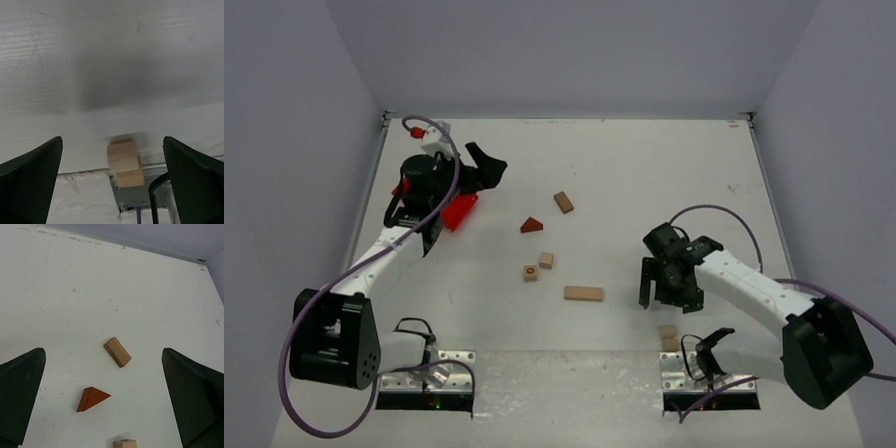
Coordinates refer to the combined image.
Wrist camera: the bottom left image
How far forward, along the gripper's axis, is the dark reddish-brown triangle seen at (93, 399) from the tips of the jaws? 50 millimetres
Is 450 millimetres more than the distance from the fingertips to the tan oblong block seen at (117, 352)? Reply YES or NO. YES
